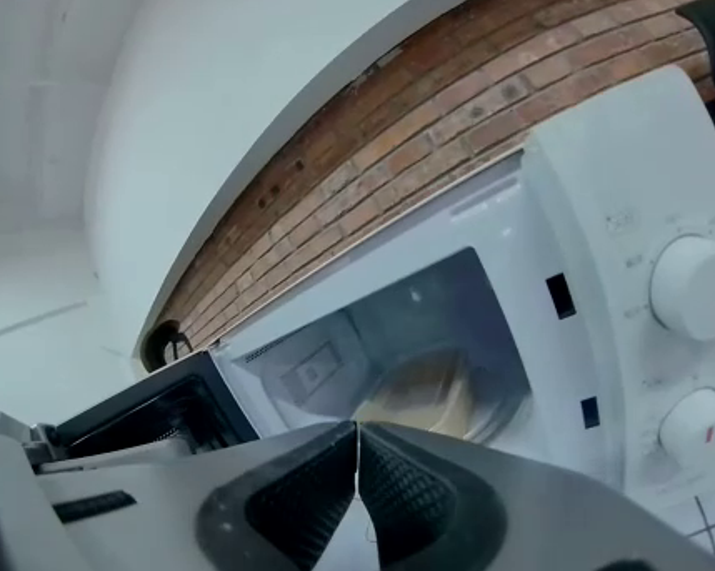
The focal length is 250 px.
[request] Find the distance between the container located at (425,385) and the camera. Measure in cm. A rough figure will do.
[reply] 24 centimeters
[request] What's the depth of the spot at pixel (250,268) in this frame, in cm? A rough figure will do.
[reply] 88 centimeters
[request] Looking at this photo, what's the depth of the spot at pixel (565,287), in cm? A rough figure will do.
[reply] 11 centimeters
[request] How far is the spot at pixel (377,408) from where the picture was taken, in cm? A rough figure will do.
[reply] 25 centimeters
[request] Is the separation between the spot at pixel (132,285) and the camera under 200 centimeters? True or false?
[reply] true
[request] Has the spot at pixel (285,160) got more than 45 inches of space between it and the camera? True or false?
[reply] false
